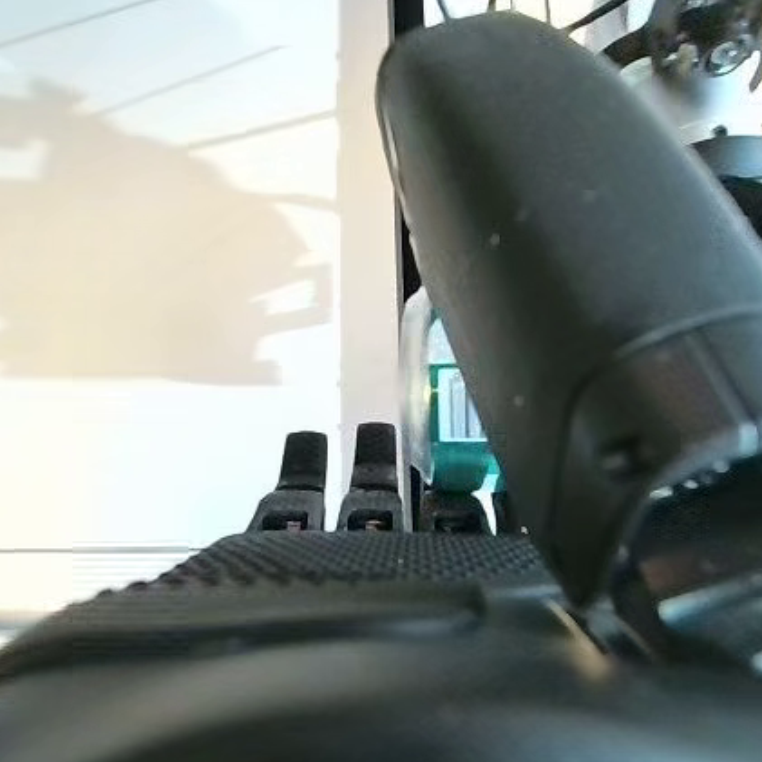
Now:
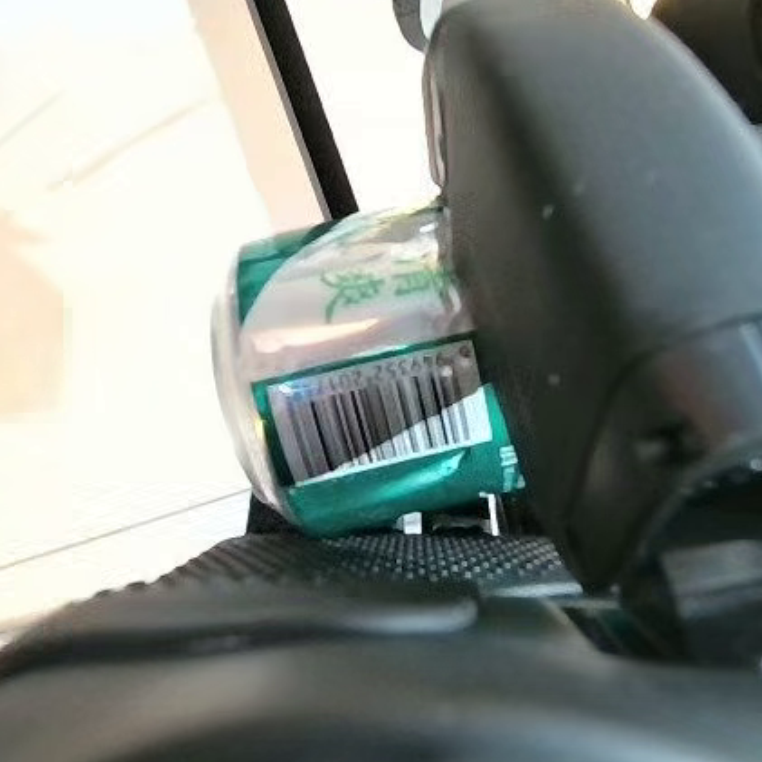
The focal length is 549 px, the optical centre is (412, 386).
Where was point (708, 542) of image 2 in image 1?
on the gripper
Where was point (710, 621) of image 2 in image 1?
on the gripper
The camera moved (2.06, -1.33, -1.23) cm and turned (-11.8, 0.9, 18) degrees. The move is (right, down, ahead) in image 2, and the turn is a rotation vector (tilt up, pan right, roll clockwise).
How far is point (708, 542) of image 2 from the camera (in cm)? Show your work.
In image 1: it moves with the camera, so can't triangulate
Estimated depth ≈ 5.3 cm
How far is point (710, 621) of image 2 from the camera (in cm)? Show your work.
In image 1: it moves with the camera, so can't triangulate
Estimated depth ≈ 5.1 cm
